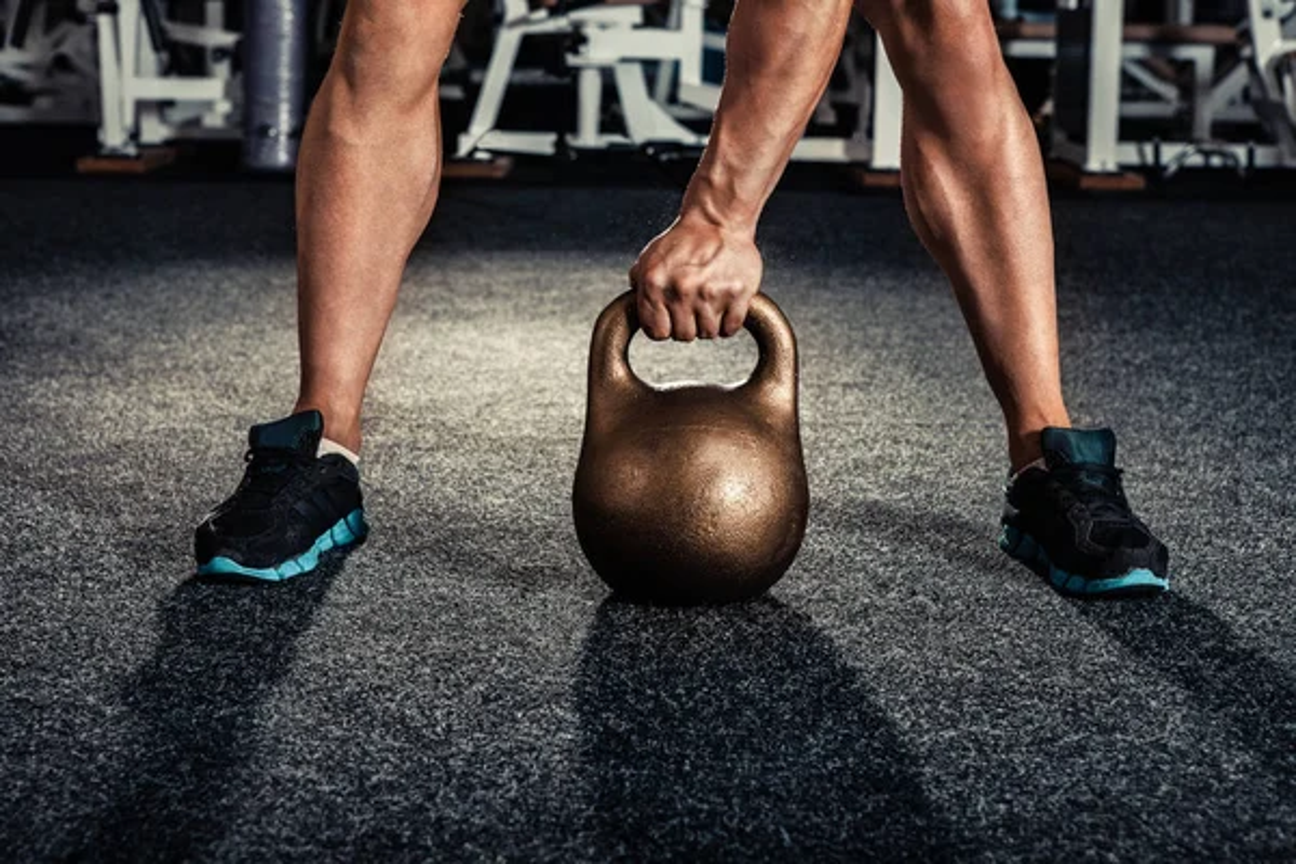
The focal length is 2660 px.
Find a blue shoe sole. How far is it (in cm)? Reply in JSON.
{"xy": [299, 562], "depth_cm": 244.9}
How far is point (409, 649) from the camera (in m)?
2.260
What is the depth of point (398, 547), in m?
2.561
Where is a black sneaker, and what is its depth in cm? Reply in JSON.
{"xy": [284, 506], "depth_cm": 246.7}
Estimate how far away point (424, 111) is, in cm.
258.8
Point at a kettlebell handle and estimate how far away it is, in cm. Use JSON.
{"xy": [757, 322], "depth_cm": 234.2}
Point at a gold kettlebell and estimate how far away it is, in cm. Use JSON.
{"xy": [692, 469], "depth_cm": 227.0}
